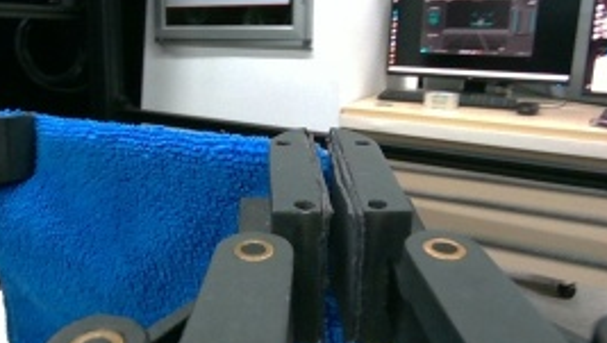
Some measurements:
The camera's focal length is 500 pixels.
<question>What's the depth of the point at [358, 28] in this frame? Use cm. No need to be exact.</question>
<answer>159 cm.</answer>
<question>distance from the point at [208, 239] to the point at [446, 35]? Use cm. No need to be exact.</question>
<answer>177 cm.</answer>
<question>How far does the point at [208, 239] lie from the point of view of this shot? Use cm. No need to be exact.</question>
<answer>15 cm.</answer>
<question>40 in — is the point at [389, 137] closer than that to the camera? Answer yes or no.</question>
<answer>No.</answer>
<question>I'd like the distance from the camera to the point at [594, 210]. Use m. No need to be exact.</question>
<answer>1.30 m.</answer>
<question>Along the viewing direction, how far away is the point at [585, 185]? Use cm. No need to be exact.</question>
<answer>100 cm.</answer>
